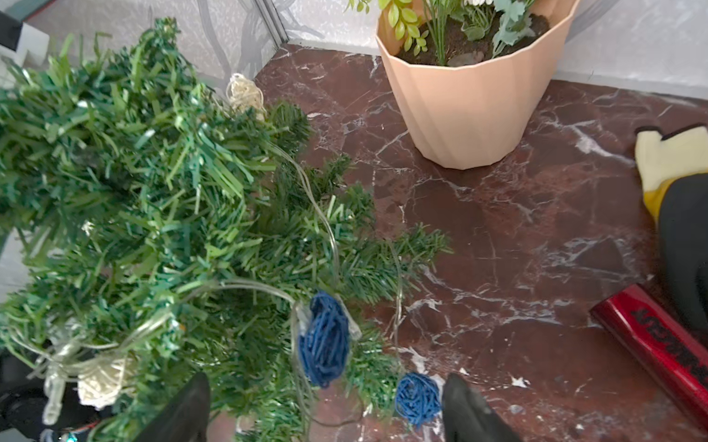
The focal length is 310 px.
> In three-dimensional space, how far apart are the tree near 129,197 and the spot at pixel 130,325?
about 7 cm
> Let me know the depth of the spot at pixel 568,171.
about 42 cm
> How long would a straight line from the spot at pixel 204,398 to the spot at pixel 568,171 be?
about 47 cm
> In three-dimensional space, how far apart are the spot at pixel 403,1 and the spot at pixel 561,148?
about 27 cm
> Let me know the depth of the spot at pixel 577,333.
about 35 cm
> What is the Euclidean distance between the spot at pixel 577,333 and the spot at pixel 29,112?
about 45 cm
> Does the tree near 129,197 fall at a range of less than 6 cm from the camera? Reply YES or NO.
NO
